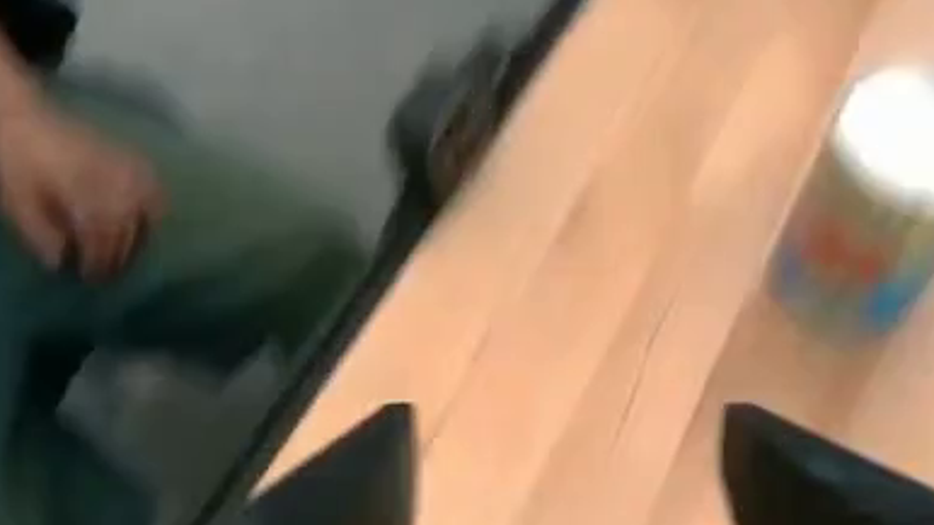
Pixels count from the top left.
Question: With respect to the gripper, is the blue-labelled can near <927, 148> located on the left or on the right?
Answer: Right.

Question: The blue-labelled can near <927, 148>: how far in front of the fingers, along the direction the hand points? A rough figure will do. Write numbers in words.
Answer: Eighteen centimetres.

